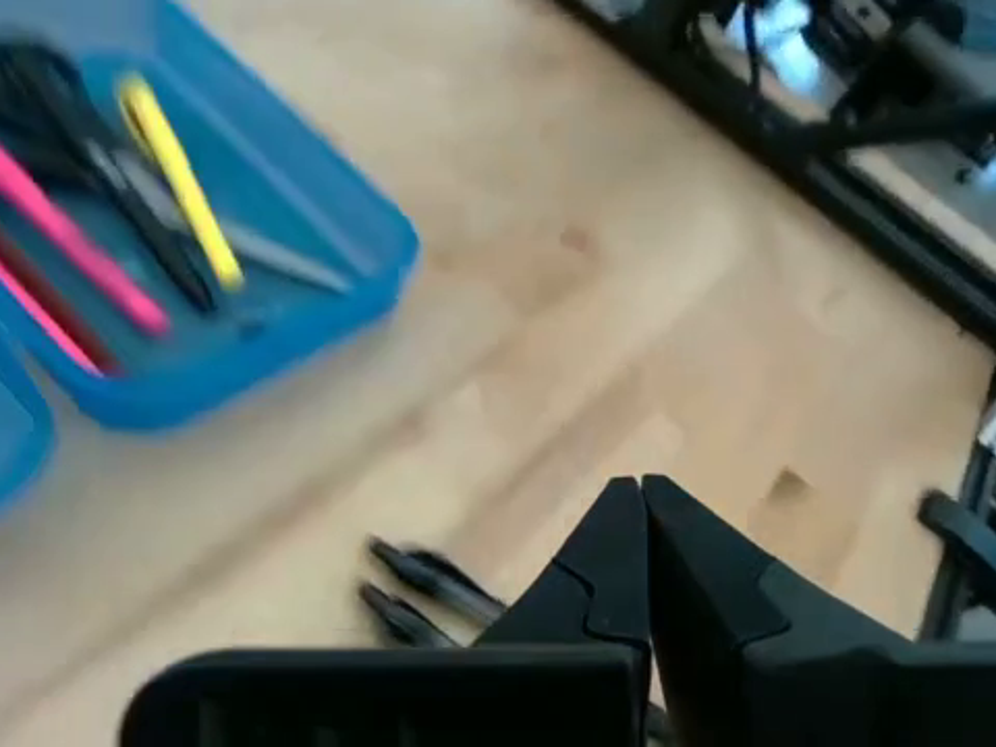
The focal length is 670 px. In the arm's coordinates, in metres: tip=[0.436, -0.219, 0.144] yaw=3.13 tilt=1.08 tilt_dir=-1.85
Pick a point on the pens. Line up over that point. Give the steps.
Pens: at (426, 588)
Spot straight below the gripper: (398, 703)
Error right in the picture: about 0.004 m
Error up in the picture: about 0.038 m
Picture right, in the arm's axes = (cos(yaw), sin(yaw)) = (cos(3.13), sin(3.13)) = (-1.000, 0.012)
Picture up, in the arm's axes = (-sin(yaw), cos(yaw)) = (-0.012, -1.000)
Move = error right * picture right + error up * picture up = 0.004 * (-1.000, 0.012) + 0.038 * (-0.012, -1.000) = (-0.004, -0.038) m
Goal = tip + move = (0.436, -0.219) + (-0.004, -0.038) = (0.432, -0.257) m
Length of the move = sqrt((-0.004)^2 + (-0.038)^2) = 0.038 m
Lined up before the move (within 0.02 m)? 0.038 >= 0.02, so no
